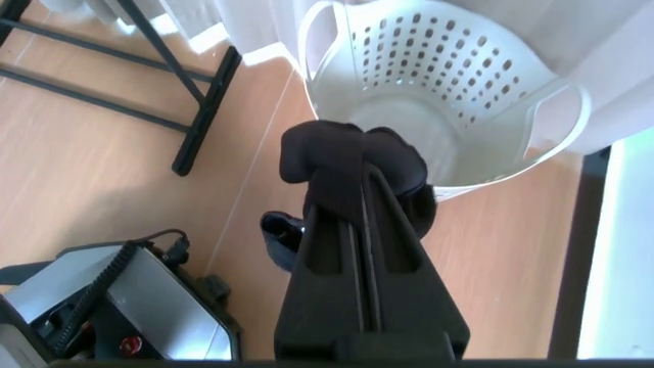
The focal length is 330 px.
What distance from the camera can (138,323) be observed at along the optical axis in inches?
23.23

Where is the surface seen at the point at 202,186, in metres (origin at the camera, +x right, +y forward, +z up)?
(-0.333, 0.904, -0.007)

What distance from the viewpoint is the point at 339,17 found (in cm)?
60.8

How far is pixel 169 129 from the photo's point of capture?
952mm

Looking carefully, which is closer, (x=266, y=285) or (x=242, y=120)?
(x=266, y=285)

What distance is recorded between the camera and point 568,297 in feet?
2.519

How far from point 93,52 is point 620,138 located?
1.454m

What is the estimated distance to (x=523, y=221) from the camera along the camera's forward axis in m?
0.848

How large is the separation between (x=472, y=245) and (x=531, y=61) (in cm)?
44.2

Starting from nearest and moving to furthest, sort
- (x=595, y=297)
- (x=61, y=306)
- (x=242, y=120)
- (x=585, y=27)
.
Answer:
(x=585, y=27) → (x=61, y=306) → (x=595, y=297) → (x=242, y=120)

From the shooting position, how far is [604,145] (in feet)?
2.584

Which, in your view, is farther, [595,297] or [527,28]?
[595,297]

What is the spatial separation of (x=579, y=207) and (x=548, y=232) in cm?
10.1

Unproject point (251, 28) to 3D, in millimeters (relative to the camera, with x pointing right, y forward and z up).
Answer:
(-202, 907, 424)

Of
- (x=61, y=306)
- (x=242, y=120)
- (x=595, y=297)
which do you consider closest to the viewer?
(x=61, y=306)

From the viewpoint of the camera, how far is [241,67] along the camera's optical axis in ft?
3.290

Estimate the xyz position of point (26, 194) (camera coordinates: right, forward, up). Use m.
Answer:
(-0.834, 0.918, -0.030)

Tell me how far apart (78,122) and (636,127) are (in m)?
1.403

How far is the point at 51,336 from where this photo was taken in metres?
0.620

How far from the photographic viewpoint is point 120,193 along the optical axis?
90.8 centimetres

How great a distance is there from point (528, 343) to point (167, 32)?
1.326 meters

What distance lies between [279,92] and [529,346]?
907mm

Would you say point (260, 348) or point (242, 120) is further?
point (242, 120)
